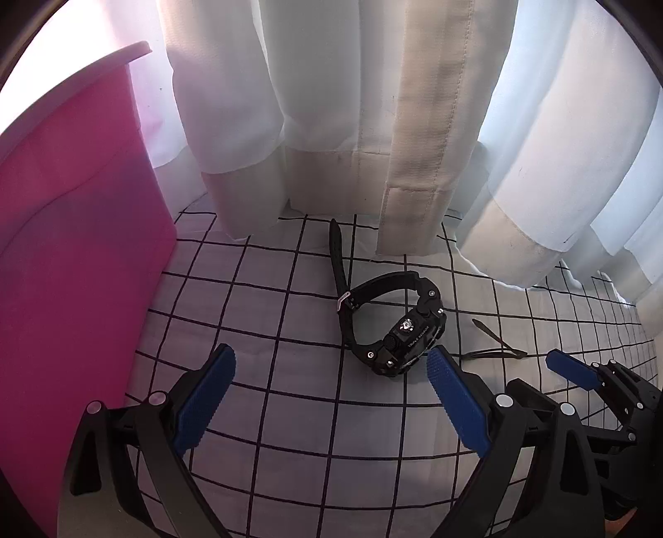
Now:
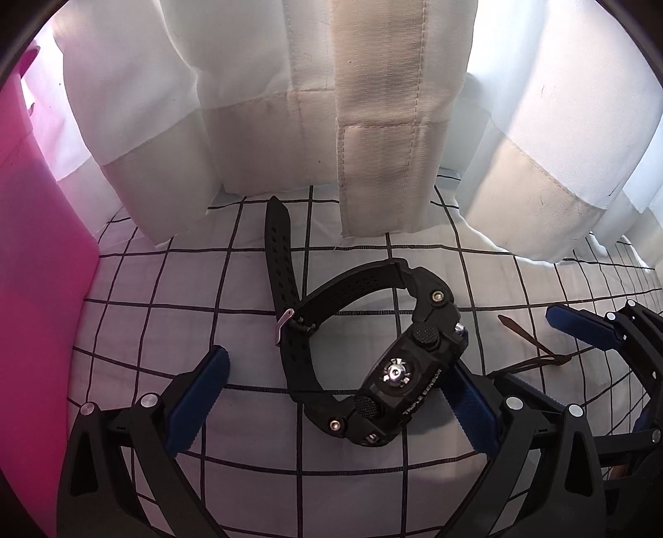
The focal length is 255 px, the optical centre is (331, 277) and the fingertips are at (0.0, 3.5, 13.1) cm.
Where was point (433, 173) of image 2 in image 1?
[439, 219]
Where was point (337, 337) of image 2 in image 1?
[368, 316]
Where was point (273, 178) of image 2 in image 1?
[331, 205]
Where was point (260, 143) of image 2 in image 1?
[327, 181]
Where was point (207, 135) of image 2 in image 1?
[286, 164]
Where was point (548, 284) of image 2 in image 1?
[517, 303]
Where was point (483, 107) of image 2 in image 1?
[486, 169]
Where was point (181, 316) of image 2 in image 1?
[259, 293]
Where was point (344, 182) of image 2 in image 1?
[383, 220]
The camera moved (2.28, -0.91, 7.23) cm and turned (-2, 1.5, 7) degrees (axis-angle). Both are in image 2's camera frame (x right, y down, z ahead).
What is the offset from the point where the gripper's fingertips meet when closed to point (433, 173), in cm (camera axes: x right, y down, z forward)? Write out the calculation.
In image 1: (439, 219)
Lens distortion: too large to triangulate
Depth ≈ 11.7 cm
Right of the camera ≈ 5.3 cm
Down from the camera ≈ -5.4 cm
Offset = (right, down, depth) - fingertips = (5.3, -5.4, 11.7) - (0.0, 3.5, 13.1) = (5.3, -8.9, -1.4) cm
Would the fingertips close on that exact spot? no
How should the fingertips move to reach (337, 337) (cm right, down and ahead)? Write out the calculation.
In image 1: (368, 316)
Lens distortion: small
Corrected for the turn = (368, 316) rotated by (2, -1.5, -7) degrees = (365, 302)
Disparity in y = 302 - 337 = -35 px
Pixels from centre = 302 - 277 = 25 px
Depth = (focal length * move down - pixels from centre * move ahead) / disparity = (255 * (-0.91) - 25 * 7.23) / (-35) = (-232.05 - 180.75) / (-35) = -412.8 / (-35) = 11.8 cm
Right of the camera = (x - centre x) * depth / focal length = (337 - 331) * 11.8 / 255 = 0.3 cm
Down from the camera = (y - centre y) * depth / focal length = (337 - 277) * 11.8 / 255 = 2.8 cm
Offset = (right, down, depth) - fingertips = (0.3, 2.8, 11.8) - (0.0, 3.5, 13.1) = (0.3, -0.7, -1.3) cm
Would the fingertips close on that exact spot? yes
